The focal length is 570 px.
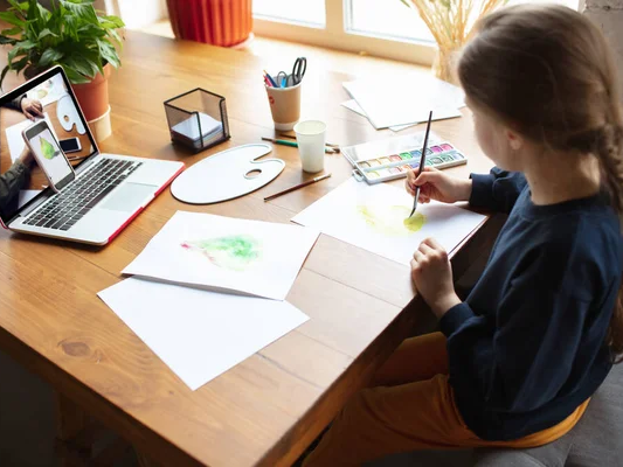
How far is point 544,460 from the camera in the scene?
855 millimetres

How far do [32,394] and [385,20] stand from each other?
5.58ft

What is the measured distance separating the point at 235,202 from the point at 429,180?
0.36 m

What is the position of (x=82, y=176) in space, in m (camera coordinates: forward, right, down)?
(1.17, -0.47, -0.12)

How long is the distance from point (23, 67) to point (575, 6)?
1.42 metres

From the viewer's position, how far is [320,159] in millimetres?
1140

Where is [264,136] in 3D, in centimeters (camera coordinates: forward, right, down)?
(129, -11, -22)

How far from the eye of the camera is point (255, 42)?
2.38 metres

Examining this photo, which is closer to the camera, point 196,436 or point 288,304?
point 196,436

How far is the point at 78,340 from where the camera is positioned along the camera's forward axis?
0.80 m

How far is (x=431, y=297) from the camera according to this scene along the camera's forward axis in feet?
2.79

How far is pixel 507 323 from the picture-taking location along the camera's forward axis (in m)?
0.76

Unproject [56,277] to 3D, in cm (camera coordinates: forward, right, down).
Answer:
(93, -41, 7)

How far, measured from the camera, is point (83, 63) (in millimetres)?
1192

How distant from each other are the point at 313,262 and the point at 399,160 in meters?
0.36

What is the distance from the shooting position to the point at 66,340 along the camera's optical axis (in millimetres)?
807

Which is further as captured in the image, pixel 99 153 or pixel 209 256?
pixel 99 153

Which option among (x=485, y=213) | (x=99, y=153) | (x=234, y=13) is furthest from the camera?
(x=234, y=13)

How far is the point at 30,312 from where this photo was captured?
0.86 m

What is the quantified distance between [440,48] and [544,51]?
37.0 inches

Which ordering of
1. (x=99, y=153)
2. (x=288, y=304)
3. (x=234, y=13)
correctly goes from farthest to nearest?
(x=234, y=13)
(x=99, y=153)
(x=288, y=304)

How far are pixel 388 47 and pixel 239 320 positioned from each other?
5.05 ft
